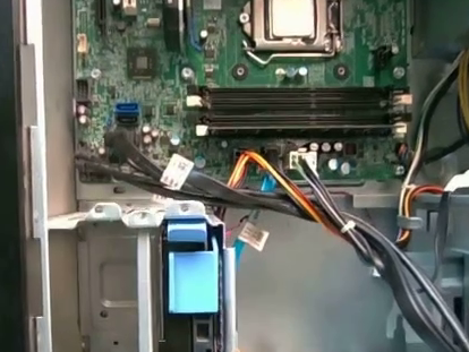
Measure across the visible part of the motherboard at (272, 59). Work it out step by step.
Physical span ≈ 24.5 cm
Opposite edges: (75, 59), (408, 59)
Apparent span = 408 − 75 = 333 px
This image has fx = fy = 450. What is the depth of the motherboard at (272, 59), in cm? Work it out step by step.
Depth = focal length × physical span ÷ apparent span = 450 × 24.5 ÷ 333 = 33.1 cm
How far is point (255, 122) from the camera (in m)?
0.319
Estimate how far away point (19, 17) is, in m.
0.172
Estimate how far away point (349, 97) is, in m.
0.324
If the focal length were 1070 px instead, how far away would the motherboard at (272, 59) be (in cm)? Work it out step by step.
Depth = focal length × physical span ÷ apparent span = 1070 × 24.5 ÷ 333 = 78.7 cm
